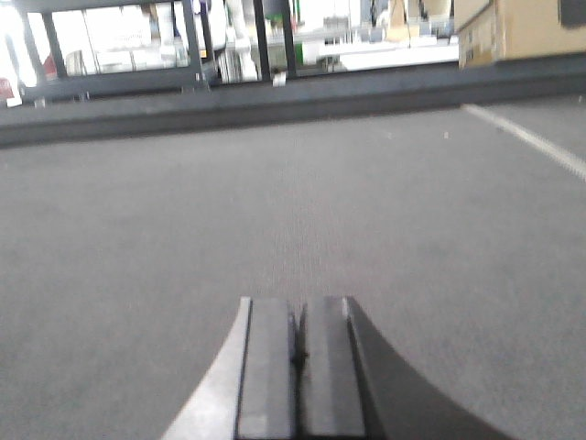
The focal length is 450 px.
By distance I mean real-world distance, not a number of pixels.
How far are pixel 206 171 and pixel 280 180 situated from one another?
13.7 cm

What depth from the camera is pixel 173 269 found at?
17.28 inches

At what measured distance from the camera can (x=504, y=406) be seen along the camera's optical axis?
259 millimetres

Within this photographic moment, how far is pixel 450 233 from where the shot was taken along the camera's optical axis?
0.449m

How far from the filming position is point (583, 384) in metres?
0.266

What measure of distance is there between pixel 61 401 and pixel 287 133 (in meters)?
0.651

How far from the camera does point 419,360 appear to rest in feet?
0.980

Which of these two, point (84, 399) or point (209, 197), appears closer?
point (84, 399)

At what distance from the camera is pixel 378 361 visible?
0.295 feet

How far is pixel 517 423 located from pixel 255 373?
22.3cm

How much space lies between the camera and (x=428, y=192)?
548mm

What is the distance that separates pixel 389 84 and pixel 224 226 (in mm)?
578

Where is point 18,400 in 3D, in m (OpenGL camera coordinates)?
(-0.179, -0.128, -0.298)

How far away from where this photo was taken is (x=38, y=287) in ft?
1.418

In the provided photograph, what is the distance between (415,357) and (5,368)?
290 mm

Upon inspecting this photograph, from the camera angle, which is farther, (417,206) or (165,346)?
(417,206)

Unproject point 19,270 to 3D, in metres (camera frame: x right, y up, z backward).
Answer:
(-0.279, -0.067, -0.467)

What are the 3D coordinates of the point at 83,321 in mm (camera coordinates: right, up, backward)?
(-171, -95, -373)

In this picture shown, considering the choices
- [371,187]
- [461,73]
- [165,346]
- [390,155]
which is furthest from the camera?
[461,73]

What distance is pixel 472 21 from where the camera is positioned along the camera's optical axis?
102.3 centimetres

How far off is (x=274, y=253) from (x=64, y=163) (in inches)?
21.75

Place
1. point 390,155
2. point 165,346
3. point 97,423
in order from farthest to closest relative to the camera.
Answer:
point 390,155
point 165,346
point 97,423

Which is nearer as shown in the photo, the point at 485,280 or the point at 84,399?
the point at 84,399
